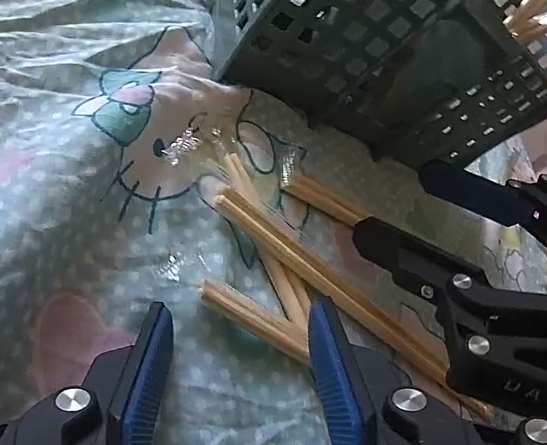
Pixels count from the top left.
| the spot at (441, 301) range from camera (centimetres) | 14.4 |
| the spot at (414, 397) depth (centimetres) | 8.1 |
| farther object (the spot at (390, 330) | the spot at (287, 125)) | spot at (287, 125) |
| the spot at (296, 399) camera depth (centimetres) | 13.8 |
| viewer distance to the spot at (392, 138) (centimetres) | 24.5 |
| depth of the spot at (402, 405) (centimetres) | 7.9 |
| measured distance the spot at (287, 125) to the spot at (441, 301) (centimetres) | 10.8 |
